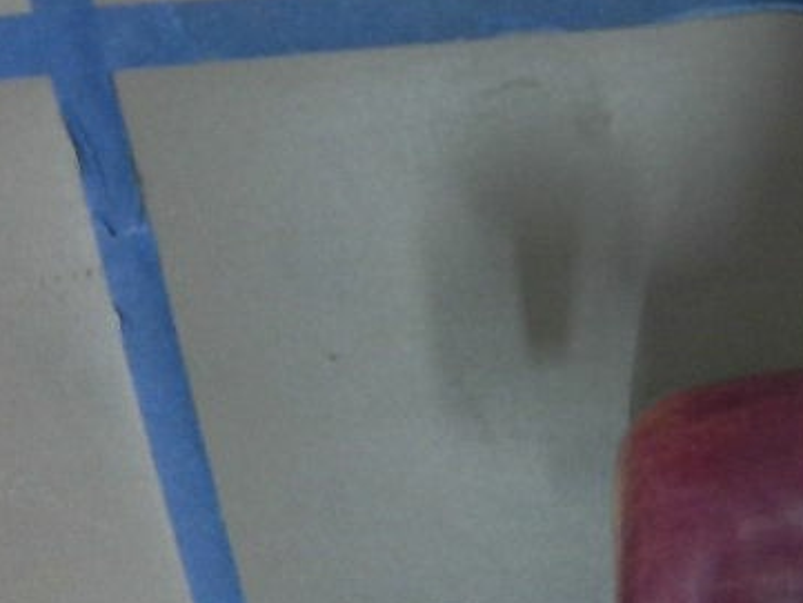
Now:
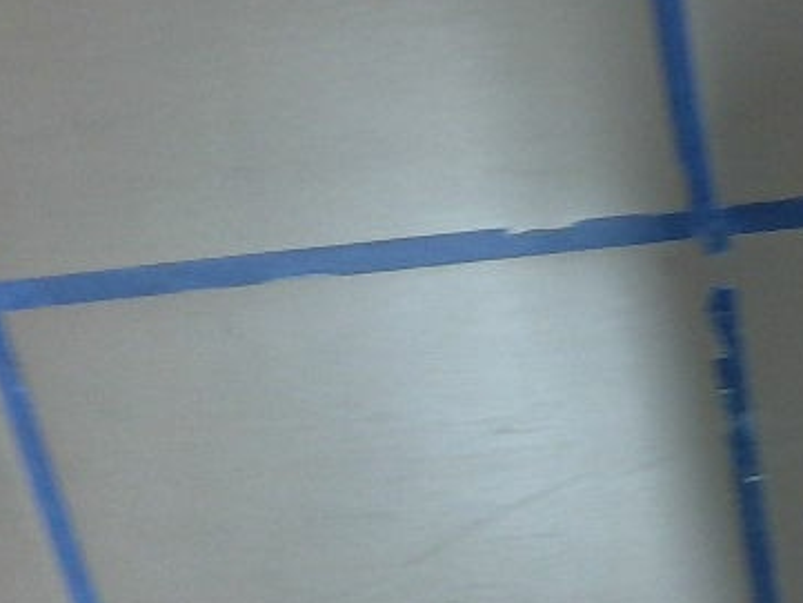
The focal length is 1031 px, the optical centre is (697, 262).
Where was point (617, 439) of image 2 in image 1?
out of view
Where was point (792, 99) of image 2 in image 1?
out of view
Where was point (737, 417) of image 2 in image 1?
out of view
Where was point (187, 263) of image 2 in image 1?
out of view
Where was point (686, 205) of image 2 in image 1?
out of view
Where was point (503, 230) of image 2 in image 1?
out of view
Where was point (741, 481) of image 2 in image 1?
out of view
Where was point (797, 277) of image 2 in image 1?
out of view
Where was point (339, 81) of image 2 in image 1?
out of view
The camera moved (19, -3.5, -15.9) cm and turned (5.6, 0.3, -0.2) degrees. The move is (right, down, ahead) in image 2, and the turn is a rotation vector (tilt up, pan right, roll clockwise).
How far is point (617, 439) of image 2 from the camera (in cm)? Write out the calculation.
Same point in image 1: out of view, so can't triangulate
Depth ≈ 34.2 cm
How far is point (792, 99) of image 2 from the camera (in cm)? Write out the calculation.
Same point in image 1: out of view, so can't triangulate
Depth ≈ 31.6 cm
